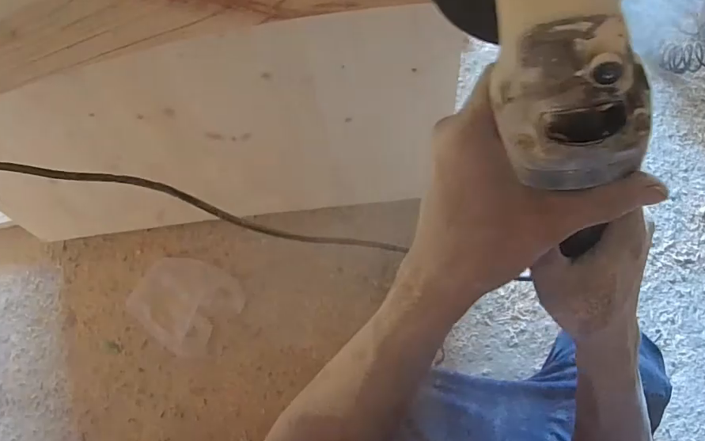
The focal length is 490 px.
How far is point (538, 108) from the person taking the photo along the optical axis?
19.1 cm

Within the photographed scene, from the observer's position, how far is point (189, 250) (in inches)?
42.02

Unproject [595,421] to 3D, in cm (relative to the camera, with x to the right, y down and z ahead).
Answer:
(18.5, 15.5, 31.6)

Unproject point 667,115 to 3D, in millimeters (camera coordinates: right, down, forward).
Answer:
(805, -275, 1036)

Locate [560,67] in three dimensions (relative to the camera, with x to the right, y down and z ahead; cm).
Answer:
(8.2, -6.2, 17.5)

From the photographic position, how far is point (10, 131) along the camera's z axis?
2.124ft

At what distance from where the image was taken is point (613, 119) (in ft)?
0.61

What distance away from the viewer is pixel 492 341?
0.92 meters

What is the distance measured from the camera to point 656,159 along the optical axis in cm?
98.9

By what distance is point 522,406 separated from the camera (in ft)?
1.92

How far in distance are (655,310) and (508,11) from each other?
3.061 ft

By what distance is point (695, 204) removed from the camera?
3.042 feet

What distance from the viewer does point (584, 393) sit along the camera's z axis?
0.32 metres
